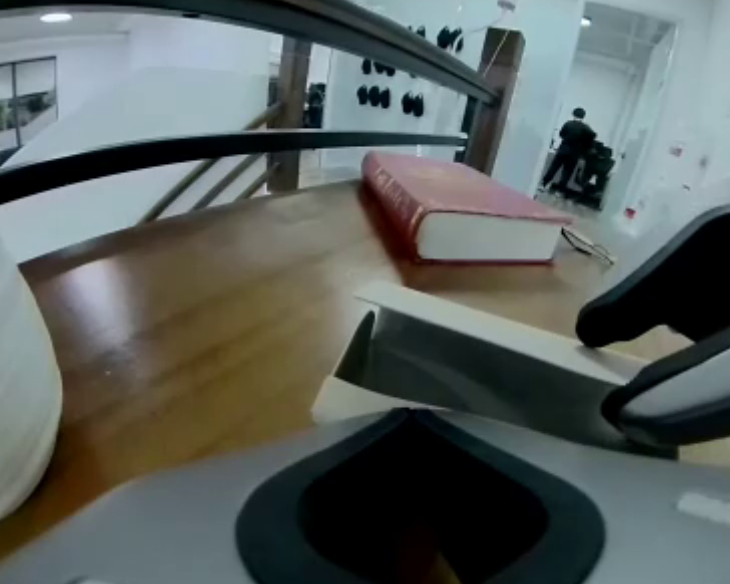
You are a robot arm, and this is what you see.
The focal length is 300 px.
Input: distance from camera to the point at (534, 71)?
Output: 217.4cm
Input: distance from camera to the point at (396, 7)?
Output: 264.5cm
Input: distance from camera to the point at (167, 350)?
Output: 14.6cm
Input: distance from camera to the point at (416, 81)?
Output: 292.5cm
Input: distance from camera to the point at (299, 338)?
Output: 16.7cm
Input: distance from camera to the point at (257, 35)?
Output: 211.0cm
